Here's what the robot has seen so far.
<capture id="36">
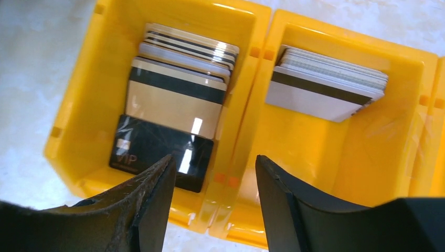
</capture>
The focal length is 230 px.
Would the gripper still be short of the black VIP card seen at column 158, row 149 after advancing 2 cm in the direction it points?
yes
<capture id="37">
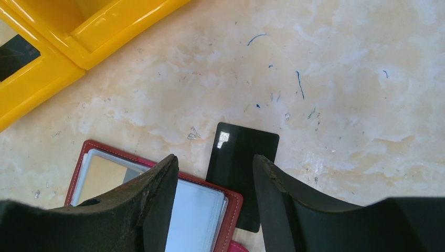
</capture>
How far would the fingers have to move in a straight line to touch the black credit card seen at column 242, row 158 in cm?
5.0 cm
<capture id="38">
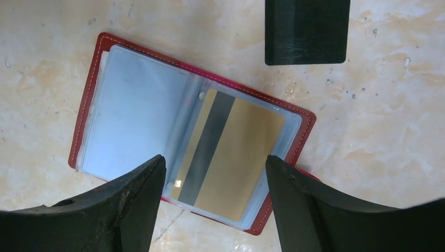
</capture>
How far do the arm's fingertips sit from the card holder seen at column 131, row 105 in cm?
6.9 cm
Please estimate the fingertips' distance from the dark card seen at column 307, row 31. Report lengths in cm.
10.2 cm
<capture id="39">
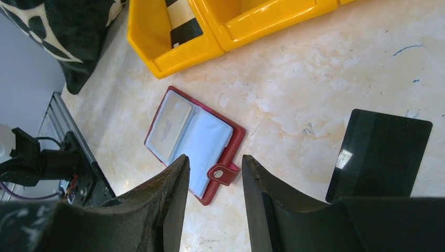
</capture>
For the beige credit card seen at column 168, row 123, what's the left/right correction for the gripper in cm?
7.2 cm to the left
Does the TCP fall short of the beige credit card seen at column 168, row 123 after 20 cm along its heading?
no
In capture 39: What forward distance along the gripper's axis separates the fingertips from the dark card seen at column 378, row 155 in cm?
1.8 cm
